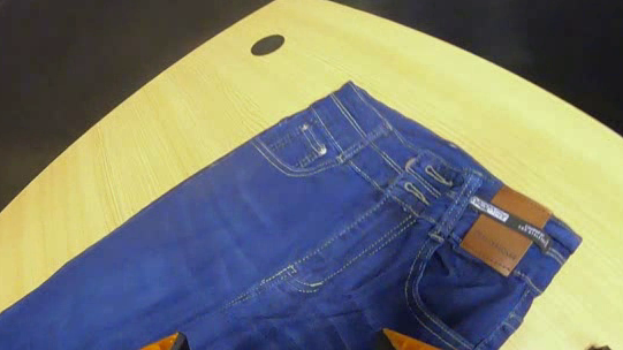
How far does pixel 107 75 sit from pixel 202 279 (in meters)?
0.42

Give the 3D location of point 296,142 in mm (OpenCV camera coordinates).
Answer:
(-14, -37, 363)

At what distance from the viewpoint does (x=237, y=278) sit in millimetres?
287

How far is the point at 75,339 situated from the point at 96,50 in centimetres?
44.8

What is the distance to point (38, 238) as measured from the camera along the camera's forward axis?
42.5cm

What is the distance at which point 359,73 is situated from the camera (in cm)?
42.9

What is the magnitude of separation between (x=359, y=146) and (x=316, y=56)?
0.21m

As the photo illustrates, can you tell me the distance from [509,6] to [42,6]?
0.84 m

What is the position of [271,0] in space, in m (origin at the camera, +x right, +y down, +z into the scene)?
(-0.067, -0.368, 0.613)

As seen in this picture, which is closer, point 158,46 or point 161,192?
point 161,192

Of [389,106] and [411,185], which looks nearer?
[411,185]

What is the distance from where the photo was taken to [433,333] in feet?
0.66

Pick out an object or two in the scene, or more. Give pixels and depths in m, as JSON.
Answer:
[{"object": "legs", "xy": [131, 302], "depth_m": 0.306}, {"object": "waist", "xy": [454, 198], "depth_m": 0.249}]

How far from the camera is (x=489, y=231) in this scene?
0.22 meters

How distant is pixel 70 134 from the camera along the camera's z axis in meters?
0.53

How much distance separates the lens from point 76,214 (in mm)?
427

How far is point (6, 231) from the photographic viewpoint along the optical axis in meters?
0.47

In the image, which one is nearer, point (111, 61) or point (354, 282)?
point (354, 282)
